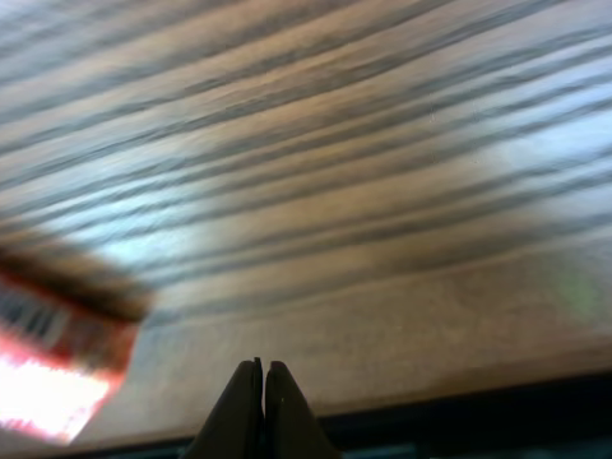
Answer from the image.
Which has the lower depth value, point [274, 228] or point [18, 84]? -> point [18, 84]
how far away is point [100, 158] from the camera in this shot -> 112 mm
In terms of distance to the camera, which is greater: point [105, 117] or point [603, 274]? -> point [603, 274]
How far away does point [473, 245] sit from the point where this was shot? -> 141 mm
